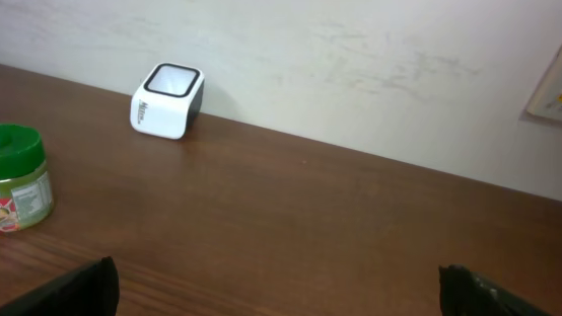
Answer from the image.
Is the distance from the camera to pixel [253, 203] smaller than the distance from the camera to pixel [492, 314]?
no

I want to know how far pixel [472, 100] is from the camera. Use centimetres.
56.8 cm or so.

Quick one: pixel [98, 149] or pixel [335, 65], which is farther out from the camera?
Farther: pixel [335, 65]

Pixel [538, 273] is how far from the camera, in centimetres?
41.2 cm.

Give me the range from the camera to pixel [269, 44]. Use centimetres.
That's 57.7 cm.

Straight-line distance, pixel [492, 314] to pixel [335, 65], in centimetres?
Best guess: 54.2 cm.

